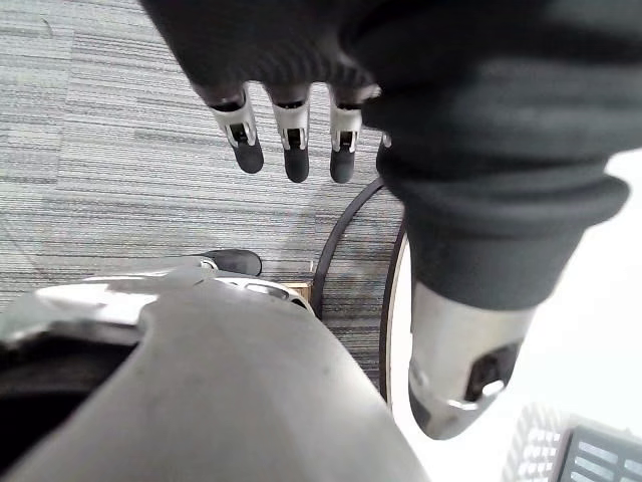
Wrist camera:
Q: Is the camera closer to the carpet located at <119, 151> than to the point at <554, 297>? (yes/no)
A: no
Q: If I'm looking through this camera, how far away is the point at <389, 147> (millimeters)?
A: The camera is 72 mm from the point at <389, 147>.
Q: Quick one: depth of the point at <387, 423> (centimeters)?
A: The point at <387, 423> sits about 11 cm away.
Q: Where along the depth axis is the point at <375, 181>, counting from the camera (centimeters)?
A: 70 cm, roughly.
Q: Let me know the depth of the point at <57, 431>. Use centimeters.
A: It's roughly 7 cm from the lens.
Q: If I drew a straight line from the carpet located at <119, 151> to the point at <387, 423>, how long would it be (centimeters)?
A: About 69 cm.
